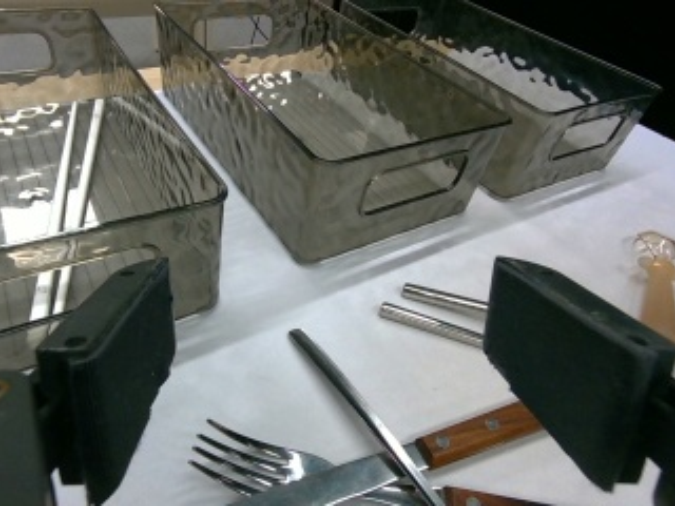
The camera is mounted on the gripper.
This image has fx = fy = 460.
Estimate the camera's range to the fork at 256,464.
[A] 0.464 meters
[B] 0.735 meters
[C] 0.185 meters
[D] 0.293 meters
C
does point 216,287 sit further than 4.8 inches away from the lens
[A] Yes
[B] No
A
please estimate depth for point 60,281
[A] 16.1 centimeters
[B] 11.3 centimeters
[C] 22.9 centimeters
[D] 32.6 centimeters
C
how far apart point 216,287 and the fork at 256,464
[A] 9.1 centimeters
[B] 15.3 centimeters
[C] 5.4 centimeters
A
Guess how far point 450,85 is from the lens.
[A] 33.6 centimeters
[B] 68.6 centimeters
A
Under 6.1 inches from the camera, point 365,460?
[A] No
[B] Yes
A
